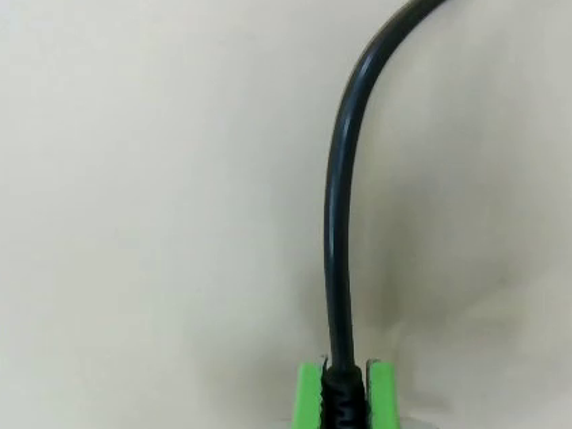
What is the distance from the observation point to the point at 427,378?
0.180m

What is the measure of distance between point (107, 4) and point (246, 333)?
5.61 inches

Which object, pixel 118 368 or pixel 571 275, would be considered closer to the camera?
pixel 571 275

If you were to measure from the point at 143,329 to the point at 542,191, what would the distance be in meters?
0.166

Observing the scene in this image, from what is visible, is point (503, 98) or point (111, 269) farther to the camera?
point (111, 269)

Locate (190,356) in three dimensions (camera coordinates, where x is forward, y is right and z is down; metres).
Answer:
(0.193, -0.040, 0.057)

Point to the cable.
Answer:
(347, 183)

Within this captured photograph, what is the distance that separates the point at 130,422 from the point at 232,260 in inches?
3.74

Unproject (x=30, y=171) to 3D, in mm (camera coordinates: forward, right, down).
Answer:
(191, -110, -20)

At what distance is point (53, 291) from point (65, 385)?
46 millimetres

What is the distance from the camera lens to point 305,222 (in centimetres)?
17.7

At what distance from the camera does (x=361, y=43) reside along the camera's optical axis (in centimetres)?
16.4

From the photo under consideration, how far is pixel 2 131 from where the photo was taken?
7.51 inches

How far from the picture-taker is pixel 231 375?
19.2cm

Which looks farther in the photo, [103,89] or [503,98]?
[103,89]

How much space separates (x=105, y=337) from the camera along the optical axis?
0.198 m

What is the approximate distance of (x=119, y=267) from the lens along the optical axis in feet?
0.627

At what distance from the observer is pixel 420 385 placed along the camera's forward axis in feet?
0.593
